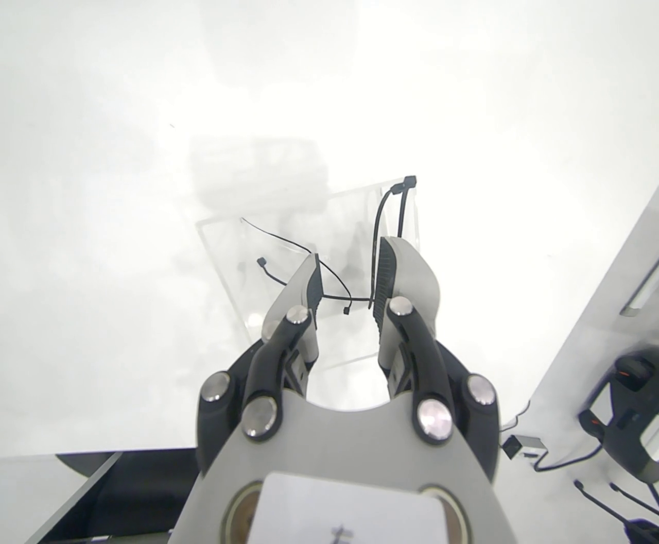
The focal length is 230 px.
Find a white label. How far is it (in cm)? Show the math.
Location: (296, 509)
Edge pixels: (257, 508), (443, 508)
Size in the image = 443 - 257 = 186 px
Actual size ~ 3.5 cm
Depth = focal length * actual size / size in the image = 230 * 3.5 / 186 = 4.3 cm
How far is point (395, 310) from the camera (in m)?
0.085
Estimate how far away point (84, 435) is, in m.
0.167
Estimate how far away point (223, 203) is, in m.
0.131
